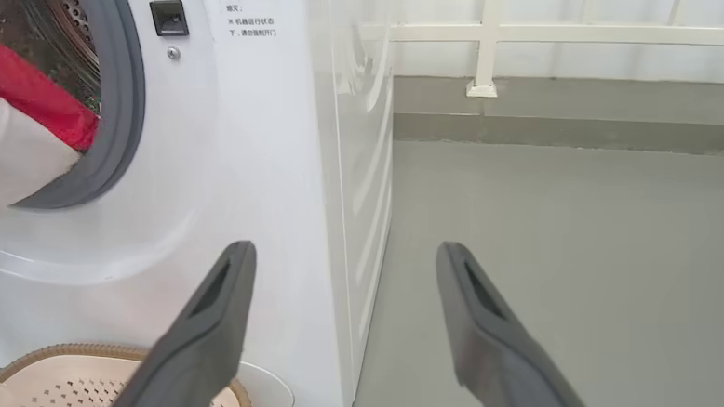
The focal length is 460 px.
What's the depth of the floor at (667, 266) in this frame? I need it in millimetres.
About 728 mm from the camera.
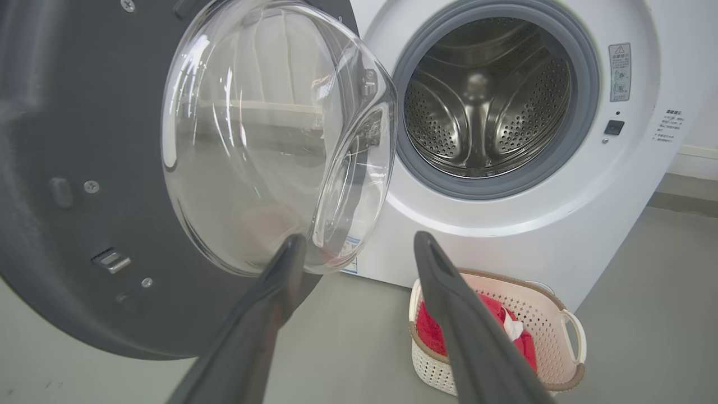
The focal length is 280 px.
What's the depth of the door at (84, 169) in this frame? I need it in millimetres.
About 135 mm from the camera.
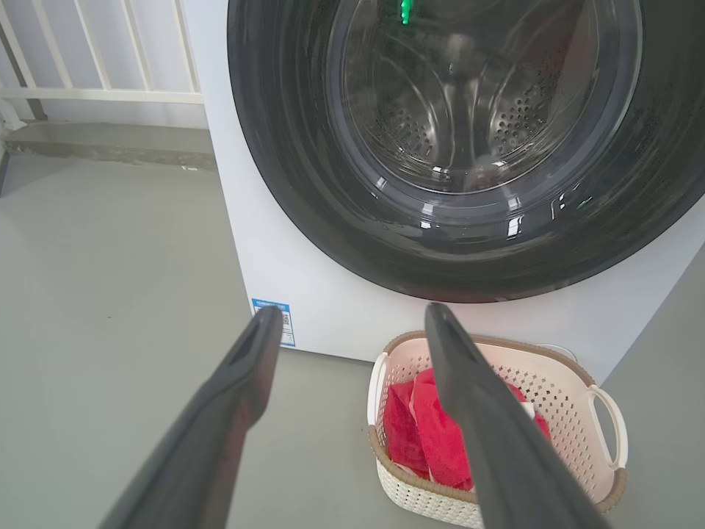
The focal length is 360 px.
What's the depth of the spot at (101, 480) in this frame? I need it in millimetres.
About 493 mm from the camera.
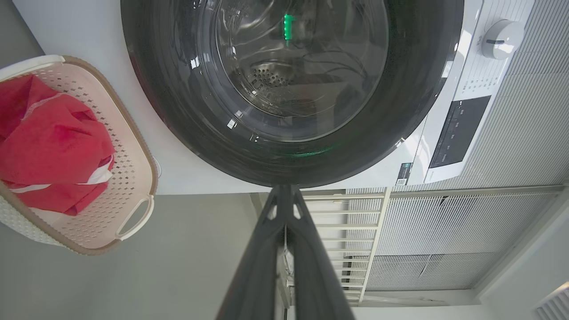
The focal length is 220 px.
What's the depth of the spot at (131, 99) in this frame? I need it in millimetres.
About 386 mm from the camera.
